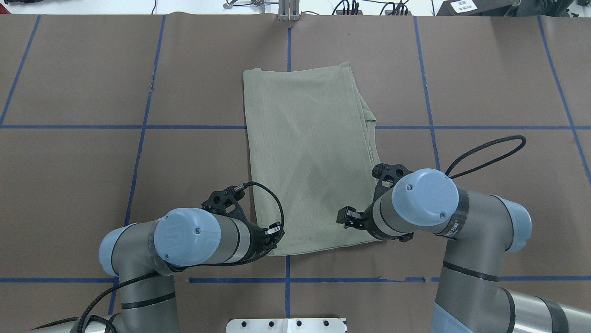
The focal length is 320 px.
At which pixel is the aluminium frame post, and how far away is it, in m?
(288, 10), 0.991 m
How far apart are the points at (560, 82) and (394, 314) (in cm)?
84.9
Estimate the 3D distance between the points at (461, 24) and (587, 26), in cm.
40.2
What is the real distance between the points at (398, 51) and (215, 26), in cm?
57.9
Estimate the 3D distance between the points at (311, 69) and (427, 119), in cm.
36.3
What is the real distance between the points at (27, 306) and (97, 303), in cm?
15.5
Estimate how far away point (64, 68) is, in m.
0.96
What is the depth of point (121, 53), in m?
0.98
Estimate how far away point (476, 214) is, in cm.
44.5
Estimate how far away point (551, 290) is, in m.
0.76
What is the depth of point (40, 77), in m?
0.94
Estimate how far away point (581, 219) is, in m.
0.82
